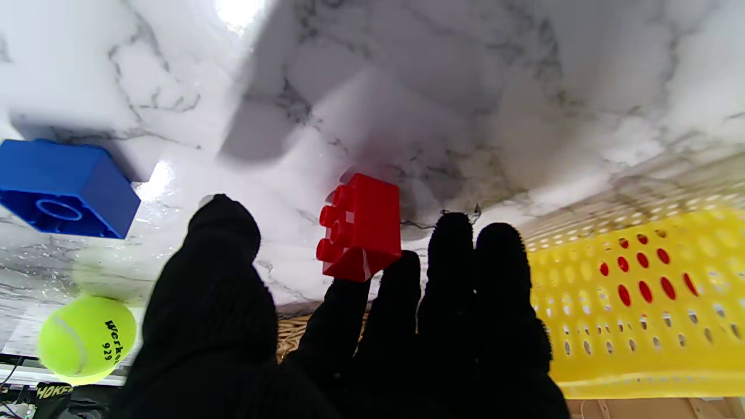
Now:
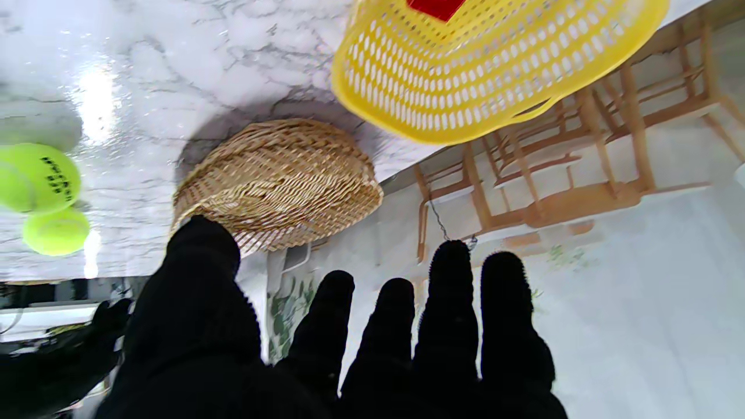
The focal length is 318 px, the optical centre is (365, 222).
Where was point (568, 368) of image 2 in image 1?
out of view
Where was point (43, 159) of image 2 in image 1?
[107, 323]
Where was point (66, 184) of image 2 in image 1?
[119, 349]
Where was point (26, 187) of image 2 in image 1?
[79, 354]
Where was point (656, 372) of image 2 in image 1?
out of view
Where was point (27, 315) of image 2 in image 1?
[20, 369]
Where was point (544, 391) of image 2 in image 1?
on the gripper
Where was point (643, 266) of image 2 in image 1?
out of view
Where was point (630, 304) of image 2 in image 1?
out of view
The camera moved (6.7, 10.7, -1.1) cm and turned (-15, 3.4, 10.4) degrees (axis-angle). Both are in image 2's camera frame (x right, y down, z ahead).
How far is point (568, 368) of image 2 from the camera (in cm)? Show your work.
Same point in image 1: out of view, so can't triangulate
Estimated depth ~ 50.9 cm
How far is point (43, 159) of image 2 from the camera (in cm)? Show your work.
Same point in image 1: (107, 323)
Lens distortion: small
Without the rotation = (107, 323) rotated by (15, -3.4, -10.4) degrees = (108, 285)
Shift in y = 285 - 159 = 126 px
Pixels from centre = 285 - 222 = 63 px
Depth = (focal length * move down - pixels from centre * move ahead) / shift = (318 * 10.7 - 63 * (-1.1)) / 126 = (3402.6 - (-69.3)) / 126 = 3471.9 / 126 = 27.6 cm
